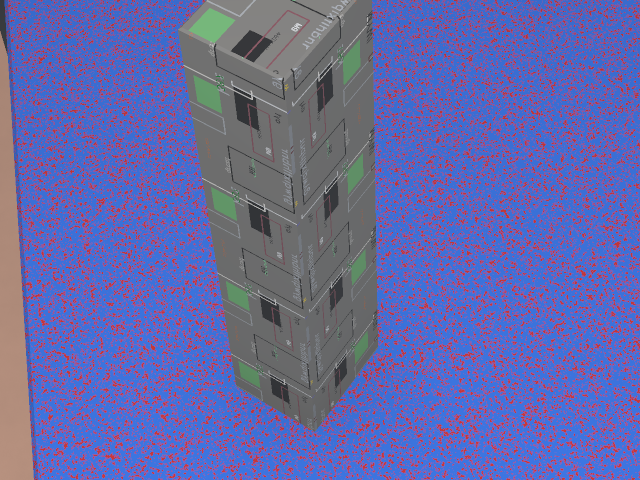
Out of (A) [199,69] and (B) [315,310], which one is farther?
(B) [315,310]

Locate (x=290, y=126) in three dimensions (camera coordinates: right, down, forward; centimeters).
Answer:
(-0.8, -3.2, 45.1)

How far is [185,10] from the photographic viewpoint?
2.385ft

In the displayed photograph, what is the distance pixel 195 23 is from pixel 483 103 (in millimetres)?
264

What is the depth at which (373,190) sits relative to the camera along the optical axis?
53.3 centimetres

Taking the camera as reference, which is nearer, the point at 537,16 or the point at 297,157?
the point at 297,157

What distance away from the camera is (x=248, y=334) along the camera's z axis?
1.867 ft

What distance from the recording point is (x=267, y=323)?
0.553 meters

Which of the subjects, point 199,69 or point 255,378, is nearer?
point 199,69

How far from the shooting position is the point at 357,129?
496 mm

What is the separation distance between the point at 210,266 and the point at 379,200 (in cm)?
7.6

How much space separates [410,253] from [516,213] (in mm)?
48

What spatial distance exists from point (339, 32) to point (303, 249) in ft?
0.268

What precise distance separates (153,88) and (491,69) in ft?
0.490

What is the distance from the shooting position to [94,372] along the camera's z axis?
0.618 metres

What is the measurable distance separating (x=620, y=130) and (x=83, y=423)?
25.8cm

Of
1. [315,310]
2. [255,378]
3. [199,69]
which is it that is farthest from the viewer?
[255,378]

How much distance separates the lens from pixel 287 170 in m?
0.468

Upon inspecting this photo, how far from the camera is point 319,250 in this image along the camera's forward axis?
51.5 centimetres

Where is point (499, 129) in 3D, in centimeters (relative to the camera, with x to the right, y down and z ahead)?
(7.7, -4.7, 68.0)

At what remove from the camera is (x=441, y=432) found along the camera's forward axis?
1.959ft

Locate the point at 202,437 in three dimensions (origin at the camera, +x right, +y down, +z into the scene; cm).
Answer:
(-4.4, 7.5, 60.0)

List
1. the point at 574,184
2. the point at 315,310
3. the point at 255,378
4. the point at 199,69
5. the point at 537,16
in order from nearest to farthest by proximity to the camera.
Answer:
the point at 199,69 → the point at 315,310 → the point at 255,378 → the point at 574,184 → the point at 537,16
